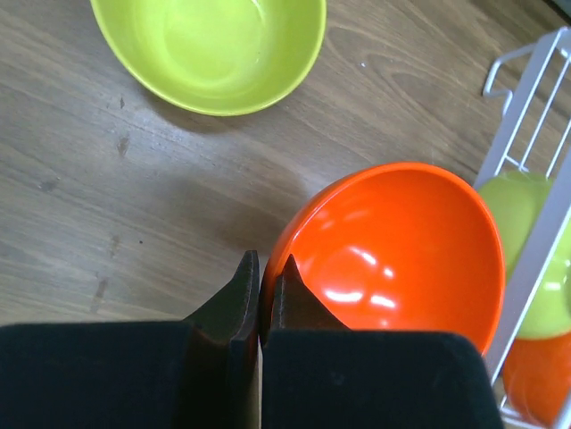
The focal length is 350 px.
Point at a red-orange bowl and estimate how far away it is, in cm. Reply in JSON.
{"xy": [401, 251], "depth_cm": 17.6}
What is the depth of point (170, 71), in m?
0.200
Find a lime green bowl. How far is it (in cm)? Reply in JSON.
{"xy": [209, 49], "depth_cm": 20.8}
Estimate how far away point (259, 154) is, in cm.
23.3
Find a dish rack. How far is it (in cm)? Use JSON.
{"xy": [525, 107], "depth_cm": 22.5}
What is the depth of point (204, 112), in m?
0.172
